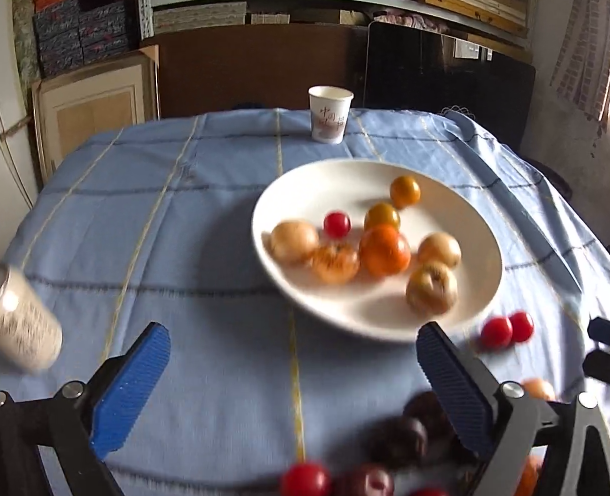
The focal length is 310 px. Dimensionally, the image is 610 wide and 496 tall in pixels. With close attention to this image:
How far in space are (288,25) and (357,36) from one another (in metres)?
0.287

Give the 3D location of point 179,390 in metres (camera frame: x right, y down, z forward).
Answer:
(-0.091, 0.106, 0.196)

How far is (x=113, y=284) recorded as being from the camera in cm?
25.6

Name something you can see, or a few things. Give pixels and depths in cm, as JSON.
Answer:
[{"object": "blue tablecloth", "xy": [197, 262], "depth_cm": 28.5}, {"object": "paper cup", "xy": [331, 114], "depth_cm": 44.7}, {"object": "white plate", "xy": [472, 217], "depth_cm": 31.8}, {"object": "small red fruit", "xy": [337, 224], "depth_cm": 29.7}]

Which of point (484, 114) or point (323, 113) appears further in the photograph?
point (484, 114)

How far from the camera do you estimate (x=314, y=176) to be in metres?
0.357

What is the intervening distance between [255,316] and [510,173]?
514 millimetres

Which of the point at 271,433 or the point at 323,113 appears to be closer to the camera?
the point at 271,433

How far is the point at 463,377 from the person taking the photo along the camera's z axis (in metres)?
0.075

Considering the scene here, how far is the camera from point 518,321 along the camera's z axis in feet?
0.737

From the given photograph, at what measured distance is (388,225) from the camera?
0.290 m

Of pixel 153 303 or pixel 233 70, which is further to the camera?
pixel 233 70

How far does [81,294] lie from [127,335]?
3.11 inches

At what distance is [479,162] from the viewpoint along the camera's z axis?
46.7cm

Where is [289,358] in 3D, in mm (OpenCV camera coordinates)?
(-11, 84, 223)

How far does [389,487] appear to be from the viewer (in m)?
0.133

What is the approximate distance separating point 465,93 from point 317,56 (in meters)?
0.699

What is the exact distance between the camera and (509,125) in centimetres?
124.9
